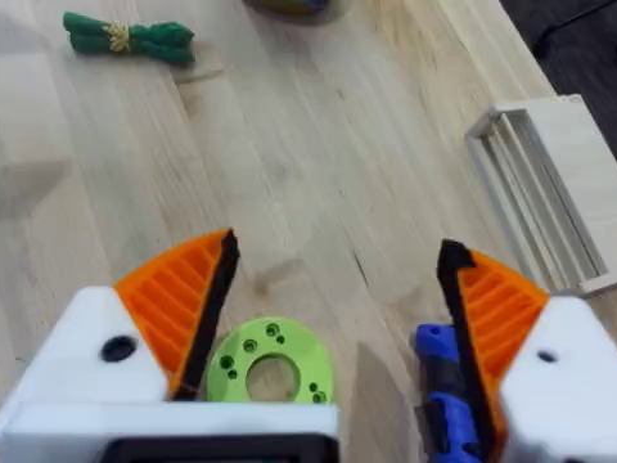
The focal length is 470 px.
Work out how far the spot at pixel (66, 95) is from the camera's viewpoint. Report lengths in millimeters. 390 mm from the camera.
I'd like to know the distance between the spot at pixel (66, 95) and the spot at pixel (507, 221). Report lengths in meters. I'd say 0.401 m.
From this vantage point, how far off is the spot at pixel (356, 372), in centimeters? 36.0 cm, roughly.
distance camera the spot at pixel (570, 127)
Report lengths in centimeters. Approximately 43.5 cm.
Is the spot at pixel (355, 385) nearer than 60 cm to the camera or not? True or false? true
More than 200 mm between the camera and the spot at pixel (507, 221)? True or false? true
